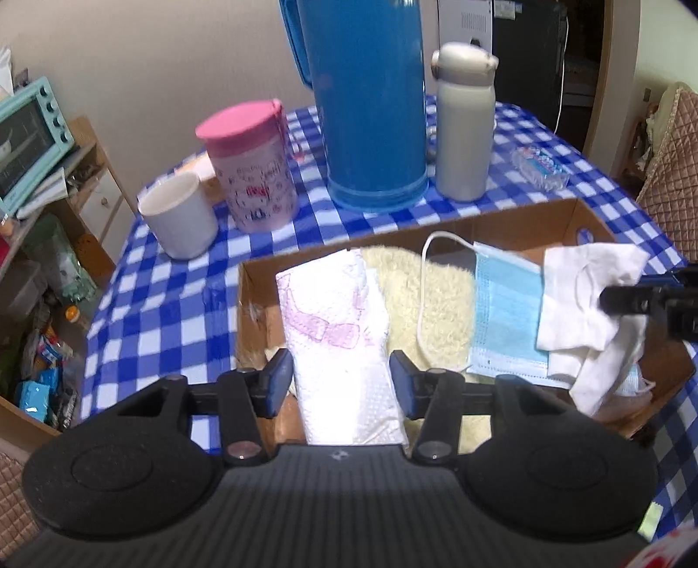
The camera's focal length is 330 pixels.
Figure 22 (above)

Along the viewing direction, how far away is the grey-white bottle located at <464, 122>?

30.0 cm

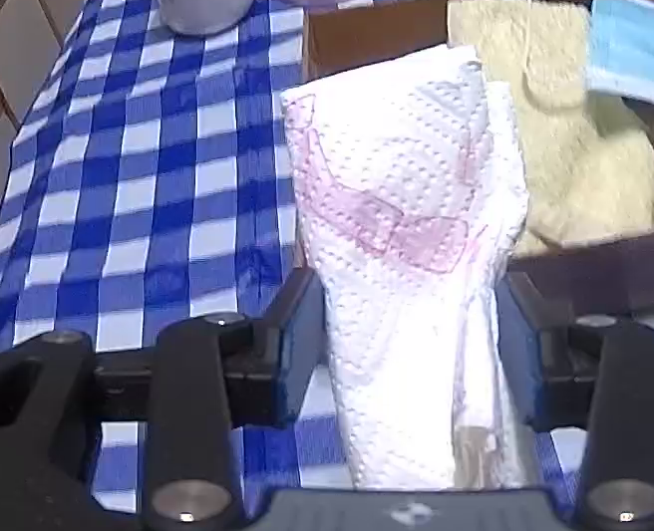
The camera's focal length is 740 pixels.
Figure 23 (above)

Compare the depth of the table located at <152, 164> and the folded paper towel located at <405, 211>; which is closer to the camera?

The folded paper towel

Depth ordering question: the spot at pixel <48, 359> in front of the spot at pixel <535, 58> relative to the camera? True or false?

True

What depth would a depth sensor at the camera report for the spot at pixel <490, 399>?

14.9 cm

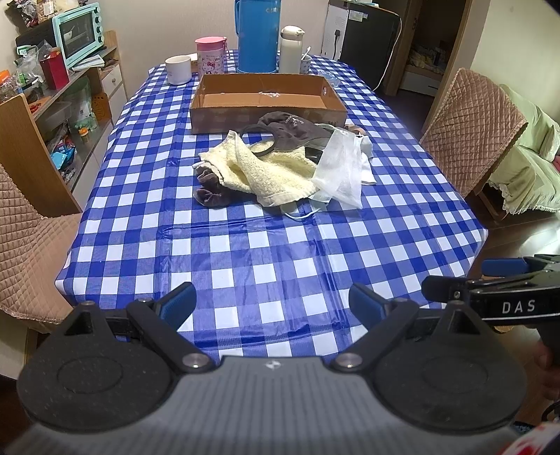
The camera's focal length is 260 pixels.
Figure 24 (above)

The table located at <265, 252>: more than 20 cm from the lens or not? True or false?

True

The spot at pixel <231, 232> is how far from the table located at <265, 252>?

5.9 cm

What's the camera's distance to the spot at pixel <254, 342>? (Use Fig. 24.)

28.4 cm

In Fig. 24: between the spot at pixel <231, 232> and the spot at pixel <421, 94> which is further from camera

The spot at pixel <421, 94>

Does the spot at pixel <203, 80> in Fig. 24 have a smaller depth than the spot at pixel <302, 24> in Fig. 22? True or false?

False

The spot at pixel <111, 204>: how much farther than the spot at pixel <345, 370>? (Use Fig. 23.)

30.9 cm

